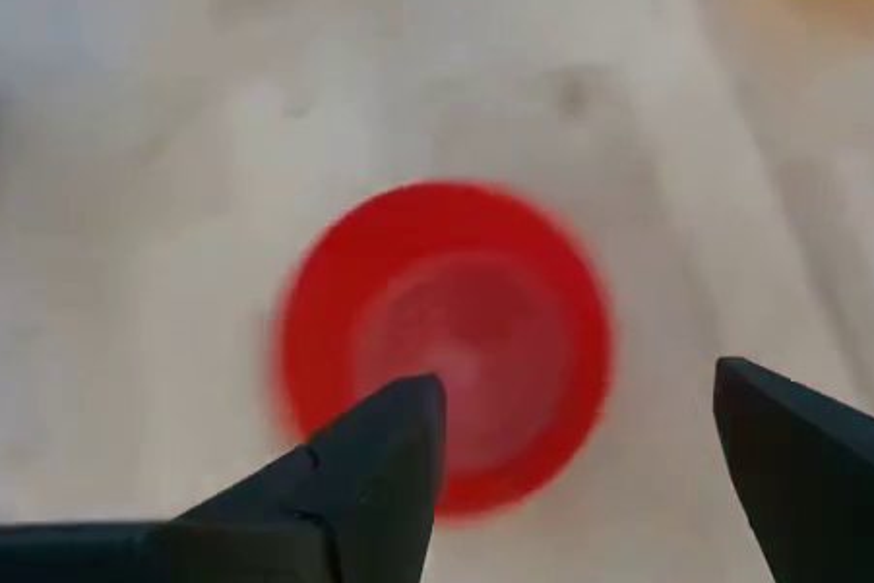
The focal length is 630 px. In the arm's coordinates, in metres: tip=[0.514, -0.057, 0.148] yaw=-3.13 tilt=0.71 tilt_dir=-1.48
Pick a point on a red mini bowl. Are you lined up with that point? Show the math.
Red mini bowl: pixel (444, 287)
Where the gripper would land, going straight down: (572, 451)
Offset right in the picture ≈ -0.051 m
Offset up in the picture ≈ 0.067 m
Picture right, in the arm's axes = (cos(yaw), sin(yaw)) = (cos(-3.13), sin(-3.13)) = (-1.000, -0.012)
Picture up, in the arm's axes = (-sin(yaw), cos(yaw)) = (0.012, -1.000)
Move = offset right × picture right + offset up × picture up = -0.051 × (-1.000, -0.012) + 0.067 × (0.012, -1.000) = (0.052, -0.066) m
Goal = tip + move = (0.514, -0.057) + (0.052, -0.066) = (0.566, -0.123) m
Distance to move = √(0.052² + (-0.066)²) = 0.084 m
Lined up (within 0.02 m)? 0.084 ≥ 0.02, so no
